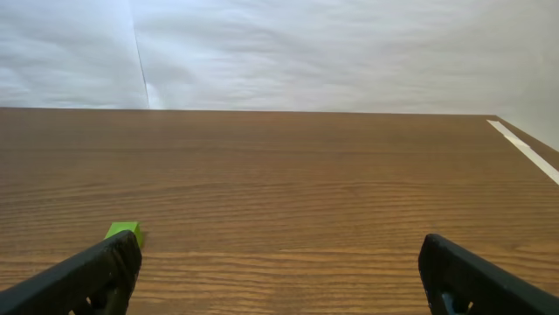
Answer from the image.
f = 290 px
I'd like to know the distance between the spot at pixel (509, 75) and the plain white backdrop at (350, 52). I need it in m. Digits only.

0.345

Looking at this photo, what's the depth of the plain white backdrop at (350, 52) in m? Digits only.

0.567

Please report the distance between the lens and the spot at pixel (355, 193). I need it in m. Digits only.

0.398

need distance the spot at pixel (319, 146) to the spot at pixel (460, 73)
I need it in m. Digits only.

0.357

